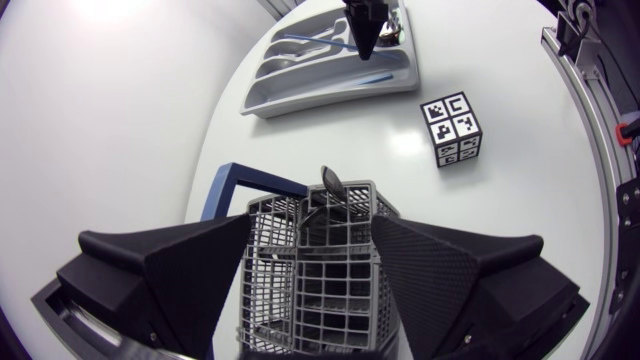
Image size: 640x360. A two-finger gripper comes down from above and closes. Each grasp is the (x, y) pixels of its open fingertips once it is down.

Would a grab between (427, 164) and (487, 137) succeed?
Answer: Yes

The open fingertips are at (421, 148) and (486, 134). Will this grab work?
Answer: Yes

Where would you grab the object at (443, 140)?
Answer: [[421, 140], [479, 122]]

